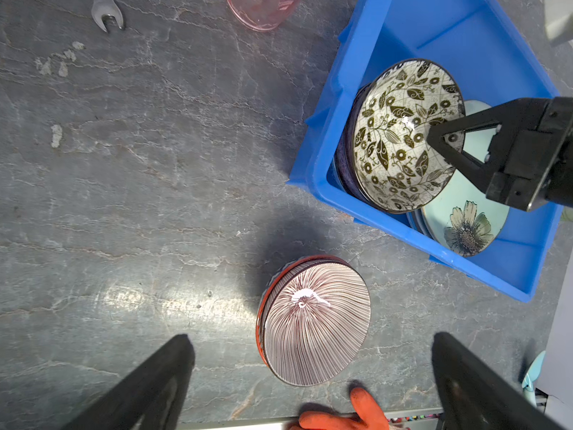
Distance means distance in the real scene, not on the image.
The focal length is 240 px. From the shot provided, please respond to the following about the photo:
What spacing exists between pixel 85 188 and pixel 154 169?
53 millimetres

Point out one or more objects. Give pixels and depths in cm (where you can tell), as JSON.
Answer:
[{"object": "pink-striped bowl", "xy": [312, 327], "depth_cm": 27.0}, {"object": "small wrench", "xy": [104, 6]}, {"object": "mint green flower plate", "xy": [468, 223], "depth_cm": 33.4}, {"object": "leaf-patterned bowl", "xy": [398, 137], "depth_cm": 24.3}]

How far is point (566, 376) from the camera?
1.711 feet

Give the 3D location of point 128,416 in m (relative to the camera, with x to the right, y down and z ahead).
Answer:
(-0.040, 0.049, 0.067)

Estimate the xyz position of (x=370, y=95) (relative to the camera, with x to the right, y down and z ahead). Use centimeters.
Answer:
(7.2, -9.5, 19.8)

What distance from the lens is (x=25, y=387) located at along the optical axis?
8.72 inches

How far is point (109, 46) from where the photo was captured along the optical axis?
21.2 centimetres

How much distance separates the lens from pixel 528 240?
314mm

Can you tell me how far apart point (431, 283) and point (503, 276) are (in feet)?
0.316

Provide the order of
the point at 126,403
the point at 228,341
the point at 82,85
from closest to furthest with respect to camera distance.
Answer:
1. the point at 126,403
2. the point at 82,85
3. the point at 228,341

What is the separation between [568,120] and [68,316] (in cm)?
39.0

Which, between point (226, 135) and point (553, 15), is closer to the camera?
point (553, 15)

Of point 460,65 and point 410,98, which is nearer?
point 410,98

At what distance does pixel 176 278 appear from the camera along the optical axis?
24.9 centimetres

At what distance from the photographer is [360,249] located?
0.317 m

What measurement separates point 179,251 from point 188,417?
0.170 m

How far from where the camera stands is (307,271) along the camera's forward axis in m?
0.249

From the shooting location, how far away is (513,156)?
156 mm
